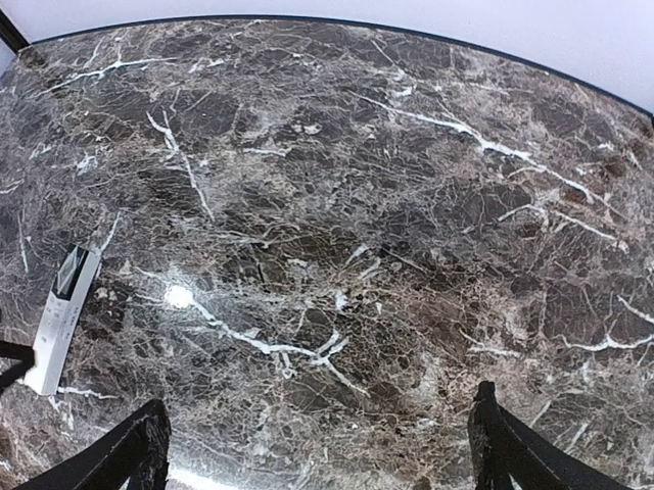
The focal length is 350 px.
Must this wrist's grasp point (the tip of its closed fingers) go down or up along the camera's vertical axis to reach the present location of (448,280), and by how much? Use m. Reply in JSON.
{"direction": "up", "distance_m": 0.024}

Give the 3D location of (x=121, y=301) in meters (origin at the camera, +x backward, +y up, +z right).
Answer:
(-0.284, -0.051, -0.180)

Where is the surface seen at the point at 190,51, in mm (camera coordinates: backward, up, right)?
(-373, 243, -159)

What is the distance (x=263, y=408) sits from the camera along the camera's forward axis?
0.827 ft

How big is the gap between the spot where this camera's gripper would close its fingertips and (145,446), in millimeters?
50

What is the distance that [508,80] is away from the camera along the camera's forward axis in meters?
0.334

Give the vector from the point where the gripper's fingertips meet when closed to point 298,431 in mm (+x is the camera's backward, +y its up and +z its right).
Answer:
(-152, -92, -15)

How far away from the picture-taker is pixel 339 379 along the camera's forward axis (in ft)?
0.839

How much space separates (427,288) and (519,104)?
0.239 meters

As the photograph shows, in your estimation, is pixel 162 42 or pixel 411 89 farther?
pixel 162 42

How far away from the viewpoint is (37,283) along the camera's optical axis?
0.296m

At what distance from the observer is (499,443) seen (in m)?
0.074

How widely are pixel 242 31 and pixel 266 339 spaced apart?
1.196ft

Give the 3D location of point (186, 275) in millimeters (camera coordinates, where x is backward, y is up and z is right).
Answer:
(-288, -25, -113)

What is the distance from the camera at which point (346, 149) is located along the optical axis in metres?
0.314

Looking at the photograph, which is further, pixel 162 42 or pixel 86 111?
pixel 162 42

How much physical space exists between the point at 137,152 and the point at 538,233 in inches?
16.06

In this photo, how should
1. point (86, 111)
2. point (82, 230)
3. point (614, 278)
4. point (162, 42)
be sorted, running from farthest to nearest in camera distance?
point (162, 42) → point (86, 111) → point (82, 230) → point (614, 278)

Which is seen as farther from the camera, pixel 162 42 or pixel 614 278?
pixel 162 42

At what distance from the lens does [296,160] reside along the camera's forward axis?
314 mm

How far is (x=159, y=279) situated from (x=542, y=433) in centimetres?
36.2

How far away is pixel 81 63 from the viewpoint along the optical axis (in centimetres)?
39.5

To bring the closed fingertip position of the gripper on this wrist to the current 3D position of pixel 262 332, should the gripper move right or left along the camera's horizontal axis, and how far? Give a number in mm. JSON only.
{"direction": "left", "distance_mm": 44}

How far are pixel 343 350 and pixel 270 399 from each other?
70mm

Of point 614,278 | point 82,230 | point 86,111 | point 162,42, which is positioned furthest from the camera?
point 162,42

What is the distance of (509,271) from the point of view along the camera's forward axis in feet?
0.891

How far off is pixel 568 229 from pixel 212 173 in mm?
348
